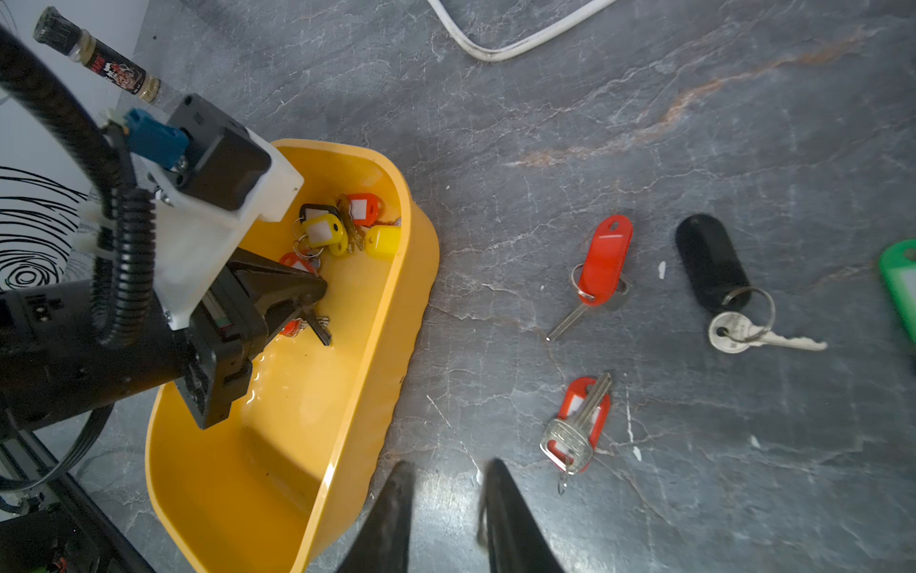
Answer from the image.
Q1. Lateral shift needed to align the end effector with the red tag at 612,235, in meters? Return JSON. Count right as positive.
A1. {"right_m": 0.088}

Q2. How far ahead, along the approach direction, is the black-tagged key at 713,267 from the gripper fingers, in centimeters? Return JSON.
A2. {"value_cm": 8.4}

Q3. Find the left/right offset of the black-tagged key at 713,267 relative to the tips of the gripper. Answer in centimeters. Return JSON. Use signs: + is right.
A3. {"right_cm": 13.0}

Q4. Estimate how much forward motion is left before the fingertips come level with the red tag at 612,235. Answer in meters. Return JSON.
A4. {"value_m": 0.105}

